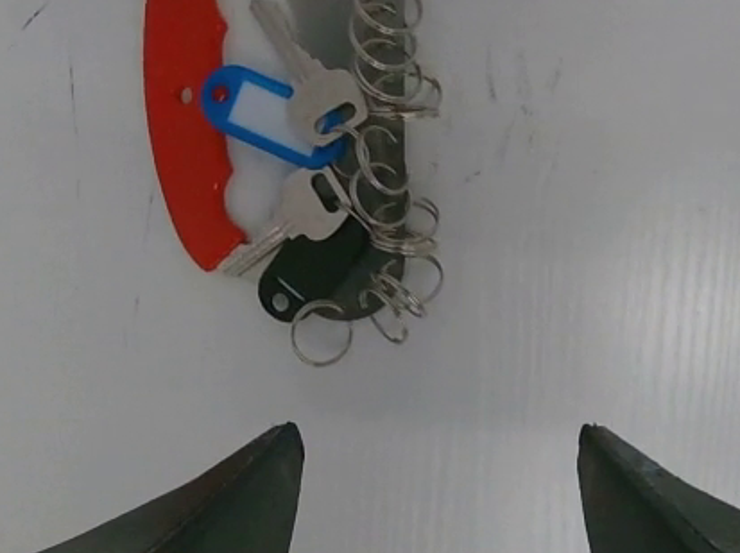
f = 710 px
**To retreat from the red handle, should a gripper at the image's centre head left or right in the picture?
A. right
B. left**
A.

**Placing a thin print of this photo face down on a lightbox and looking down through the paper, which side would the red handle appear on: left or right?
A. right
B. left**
A.

